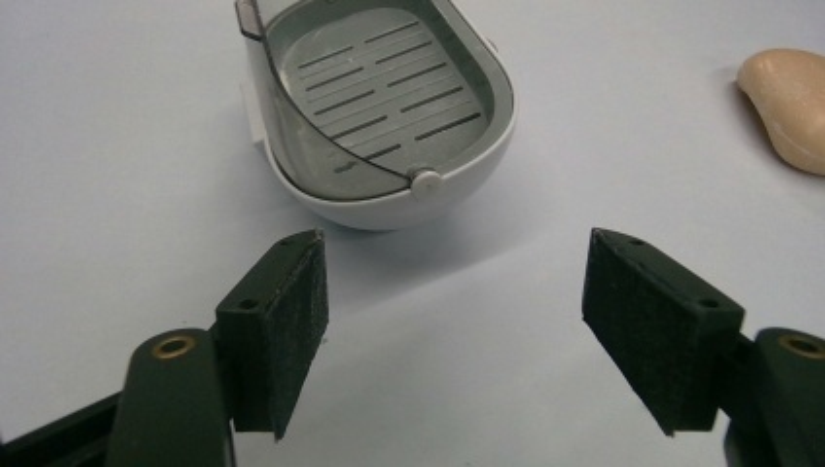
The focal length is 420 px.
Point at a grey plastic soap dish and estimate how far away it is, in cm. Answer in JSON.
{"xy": [382, 109], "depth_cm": 16.3}
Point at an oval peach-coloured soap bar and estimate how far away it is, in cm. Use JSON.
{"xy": [781, 80], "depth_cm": 21.9}
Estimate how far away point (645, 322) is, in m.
0.078
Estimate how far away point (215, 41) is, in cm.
23.5
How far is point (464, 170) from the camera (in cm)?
12.6
